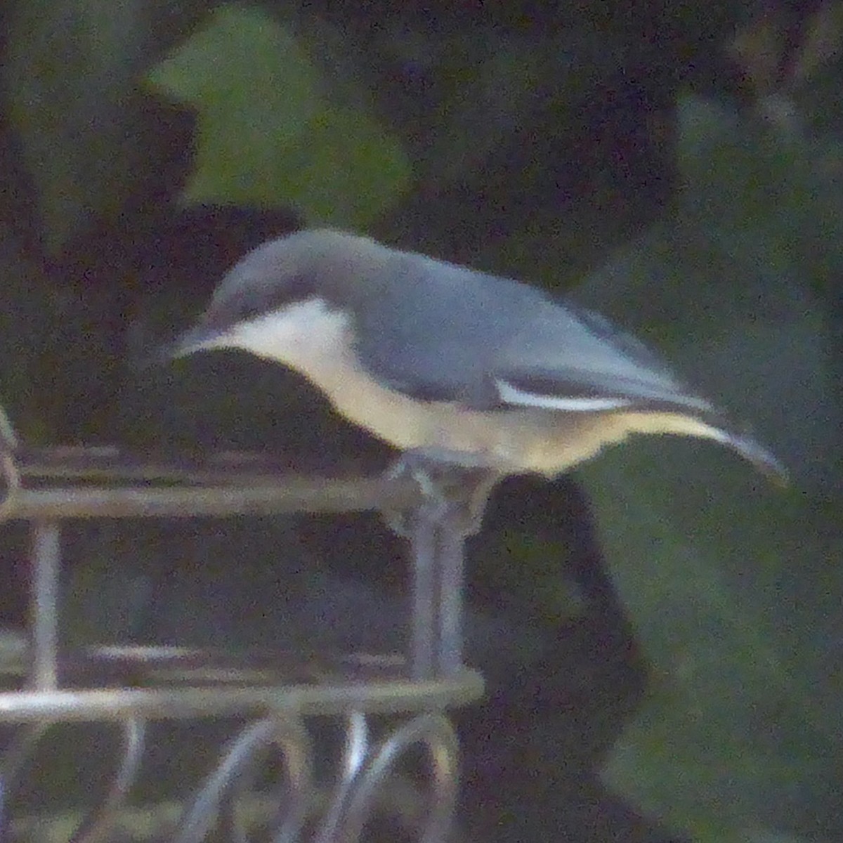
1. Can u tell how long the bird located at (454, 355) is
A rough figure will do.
Roughly 10 cm
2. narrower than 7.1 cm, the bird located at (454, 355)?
Yes
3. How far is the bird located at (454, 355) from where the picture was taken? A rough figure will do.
Roughly 34 cm
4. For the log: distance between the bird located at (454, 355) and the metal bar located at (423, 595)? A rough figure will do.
Roughly 7 cm
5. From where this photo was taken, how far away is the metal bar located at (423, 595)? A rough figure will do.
Roughly 28 cm
